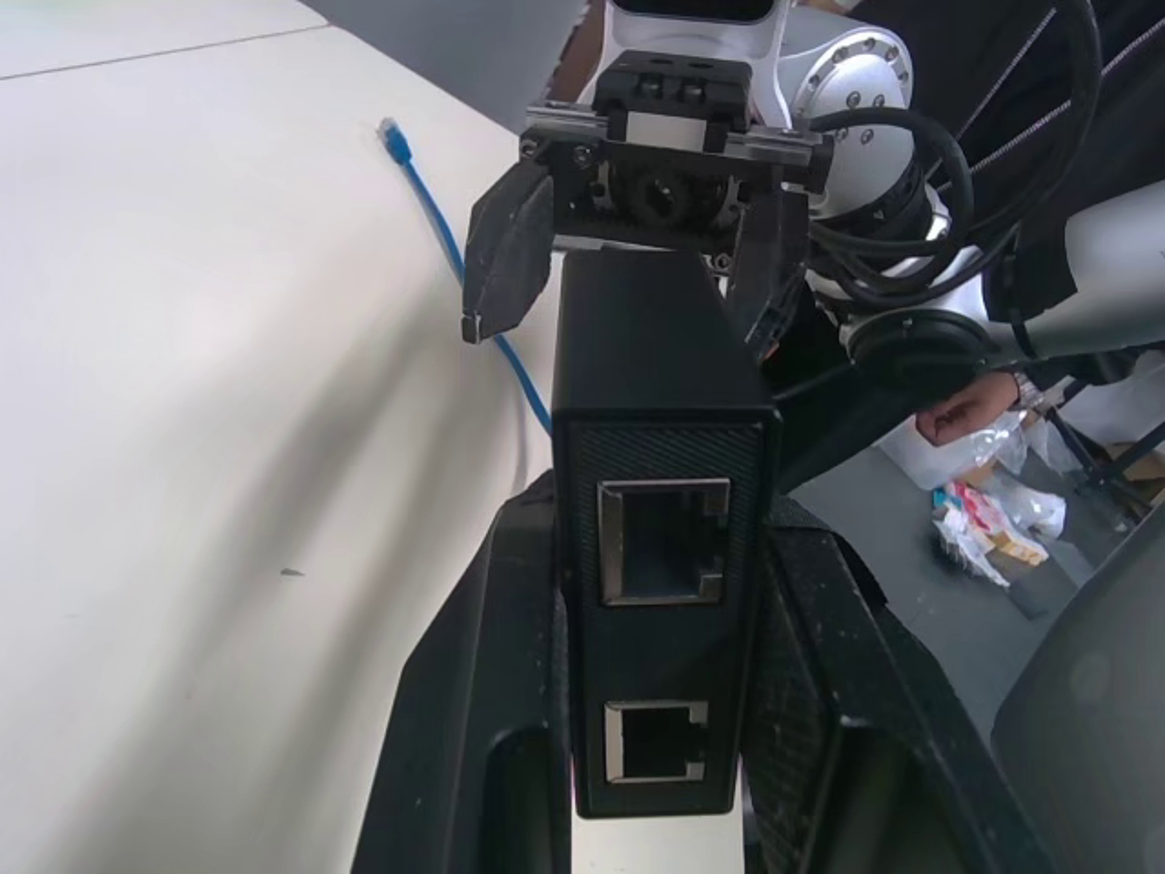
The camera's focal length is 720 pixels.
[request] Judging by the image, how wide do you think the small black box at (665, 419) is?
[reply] approx. 0.8 inches
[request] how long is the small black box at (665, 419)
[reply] approx. 2.9 inches
